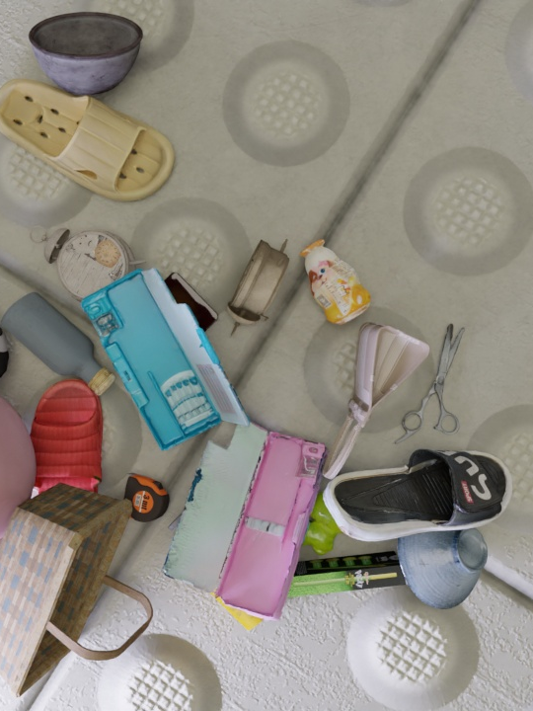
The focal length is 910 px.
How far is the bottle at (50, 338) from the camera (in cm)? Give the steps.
Edges: (12, 304), (110, 386)
Actual size parallel to the image plane ≈ 16.9 cm
Size in pixels = sqrt((110 - 12)^2 + (386 - 304)^2) = 128 px
Depth = focal length * actual size / size in pixels = 910 * 16.9 / 128 = 120.1 cm
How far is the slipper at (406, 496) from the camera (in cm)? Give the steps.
Edges: (326, 505), (512, 480)
Actual size parallel to the image plane ≈ 22.5 cm
Size in pixels = sqrt((512 - 326)^2 + (505 - 480)^2) = 188 px
Depth = focal length * actual size / size in pixels = 910 * 22.5 / 188 = 108.9 cm
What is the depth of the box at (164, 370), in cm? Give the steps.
Edges: (119, 277), (202, 432)
Actual size parallel to the image plane ≈ 22.4 cm
Size in pixels = sqrt((202 - 119)^2 + (432 - 277)^2) = 176 px
Depth = focal length * actual size / size in pixels = 910 * 22.4 / 176 = 115.8 cm
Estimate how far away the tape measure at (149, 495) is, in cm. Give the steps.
Edges: (146, 475), (146, 522)
Actual size parallel to the image plane ≈ 6.2 cm
Size in pixels = 522 - 475 = 47 px
Depth = focal length * actual size / size in pixels = 910 * 6.2 / 47 = 120.0 cm
